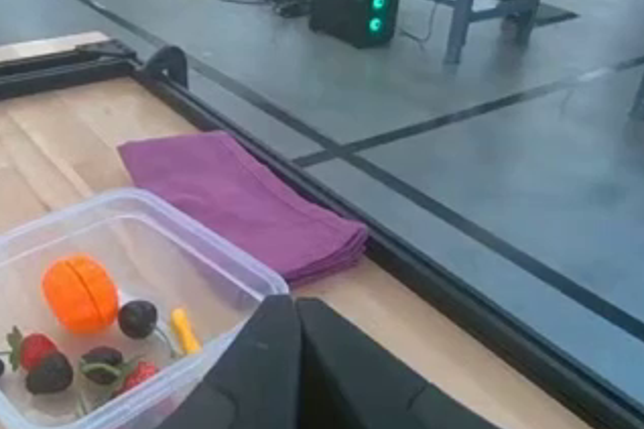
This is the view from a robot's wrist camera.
What's the depth of the orange ball in this frame in centimetres? Return JSON.
=> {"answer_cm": 41.1}
For a two-finger grasp, how wide is the orange ball in centimetres? Return JSON.
=> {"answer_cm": 4.1}
